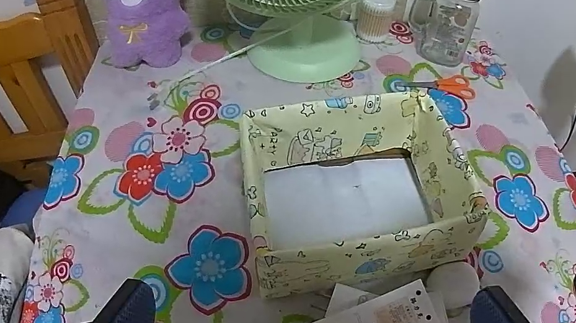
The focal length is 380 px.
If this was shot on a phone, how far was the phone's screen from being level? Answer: About 38°.
